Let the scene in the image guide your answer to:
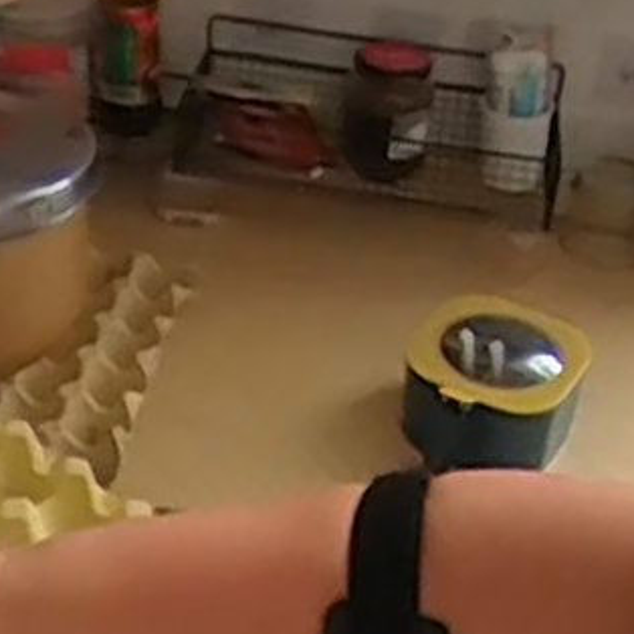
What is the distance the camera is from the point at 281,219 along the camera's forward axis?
128.7cm

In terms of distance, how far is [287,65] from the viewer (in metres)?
1.241

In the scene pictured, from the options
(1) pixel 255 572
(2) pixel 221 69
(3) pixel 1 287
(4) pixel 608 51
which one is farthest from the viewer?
(2) pixel 221 69

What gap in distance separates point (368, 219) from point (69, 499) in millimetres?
490

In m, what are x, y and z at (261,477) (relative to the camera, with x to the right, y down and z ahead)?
(-0.049, 0.141, 1.243)

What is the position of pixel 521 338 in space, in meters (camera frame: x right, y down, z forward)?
(0.153, 0.016, 1.037)

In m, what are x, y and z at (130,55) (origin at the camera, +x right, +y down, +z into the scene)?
(-0.166, -0.232, 1.230)

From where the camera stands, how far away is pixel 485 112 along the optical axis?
1.218 meters

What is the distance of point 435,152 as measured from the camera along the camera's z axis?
1.214m

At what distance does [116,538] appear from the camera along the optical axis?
420 millimetres

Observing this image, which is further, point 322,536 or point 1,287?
point 1,287

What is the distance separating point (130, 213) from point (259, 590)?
0.919m

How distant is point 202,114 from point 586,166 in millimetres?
347

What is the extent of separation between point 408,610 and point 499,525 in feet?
0.124

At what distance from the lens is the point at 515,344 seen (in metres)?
1.039

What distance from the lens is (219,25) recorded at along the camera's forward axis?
1.294 m

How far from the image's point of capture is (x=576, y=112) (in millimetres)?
1206

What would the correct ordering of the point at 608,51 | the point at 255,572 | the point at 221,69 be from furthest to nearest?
1. the point at 221,69
2. the point at 608,51
3. the point at 255,572

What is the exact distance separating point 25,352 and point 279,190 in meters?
0.325

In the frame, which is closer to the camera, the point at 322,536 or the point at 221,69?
the point at 322,536

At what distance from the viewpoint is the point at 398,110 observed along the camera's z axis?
121.2 cm

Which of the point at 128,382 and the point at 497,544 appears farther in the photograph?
the point at 128,382

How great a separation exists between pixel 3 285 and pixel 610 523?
66.0cm
